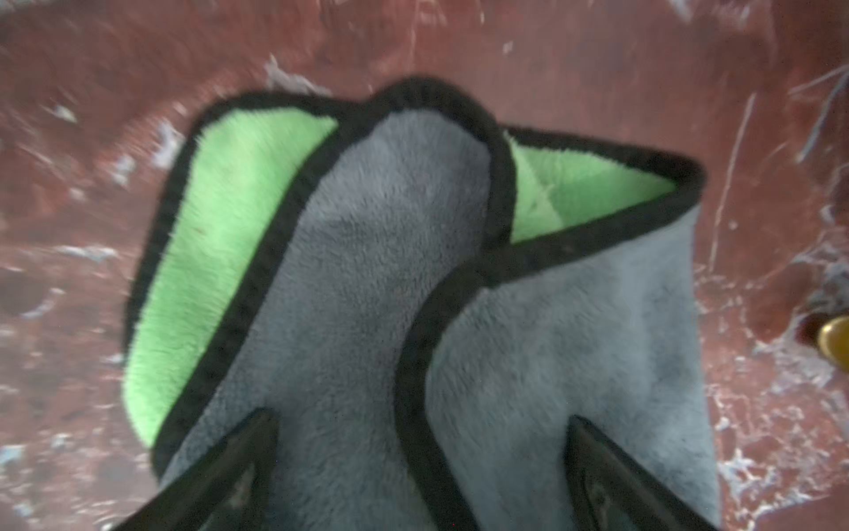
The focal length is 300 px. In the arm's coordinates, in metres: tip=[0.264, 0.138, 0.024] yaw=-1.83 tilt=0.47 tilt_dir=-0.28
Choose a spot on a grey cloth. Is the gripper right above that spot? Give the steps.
Grey cloth: pixel (620, 371)
Spot straight below the gripper: (418, 408)
Error right in the picture ≈ 0.061 m
Error up in the picture ≈ 0.019 m
Picture right, in the arm's axes = (cos(yaw), sin(yaw)) = (cos(-1.83), sin(-1.83)) = (-0.256, -0.967)
Picture up, in the arm's axes = (-sin(yaw), cos(yaw)) = (0.967, -0.256)
Move = error right · picture right + error up · picture up = 0.061 · (-0.256, -0.967) + 0.019 · (0.967, -0.256) = (0.003, -0.064) m
New position = tip + move = (0.264, 0.138) + (0.003, -0.064) = (0.267, 0.074) m
Distance to move = √(0.003² + (-0.064)²) = 0.064 m
Lined up (within 0.02 m)? 0.064 ≥ 0.02, so no
